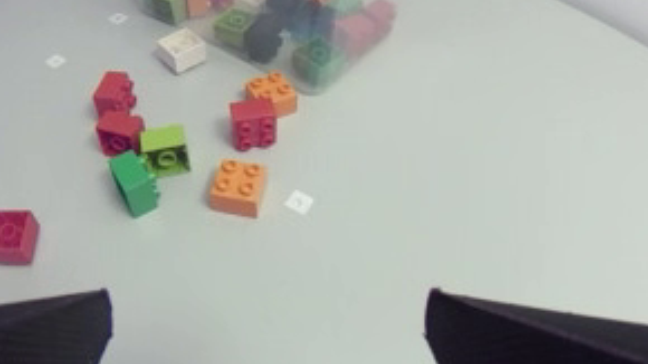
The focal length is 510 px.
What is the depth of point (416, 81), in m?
0.434
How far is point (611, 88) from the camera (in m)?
0.442
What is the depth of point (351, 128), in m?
0.395
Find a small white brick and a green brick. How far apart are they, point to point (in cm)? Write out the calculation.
Small white brick: at (177, 45), depth ≈ 43.0 cm
Green brick: at (132, 177), depth ≈ 32.3 cm
Offset in the image plane ≈ 11.5 cm
Depth offset = 43.0 − 32.3 = 10.7 cm
Total distance = √(offset in the image plane² + depth offset²) = √(11.5² + 10.7²) = 15.7 cm
